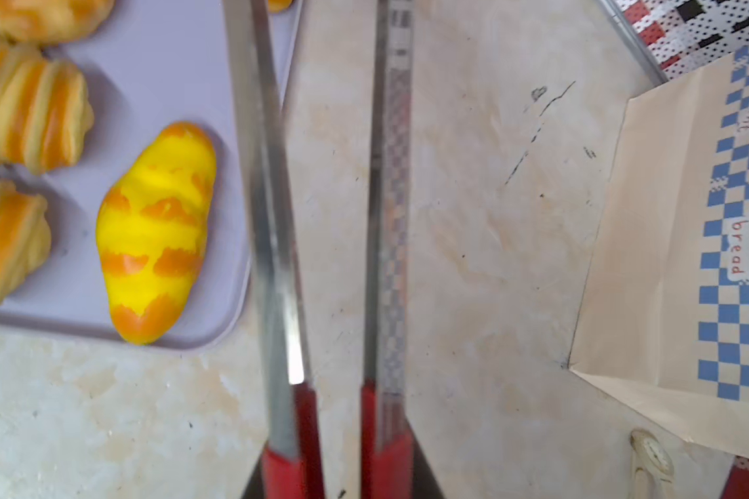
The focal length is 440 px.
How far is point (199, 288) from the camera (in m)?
0.286
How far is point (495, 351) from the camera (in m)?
0.356
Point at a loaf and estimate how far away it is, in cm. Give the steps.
Position in the image: (154, 210)
Edges: (136, 343), (165, 128)
Apparent size = √((165 − 136)² + (343 − 128)²) = 217 px
Physical size ≈ 11.9 cm
Distance = focal length × physical size ÷ apparent size = 440 × 11.9 ÷ 217 = 24.1 cm
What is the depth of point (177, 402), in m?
0.272
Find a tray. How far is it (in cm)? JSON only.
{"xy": [154, 58], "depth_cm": 30.4}
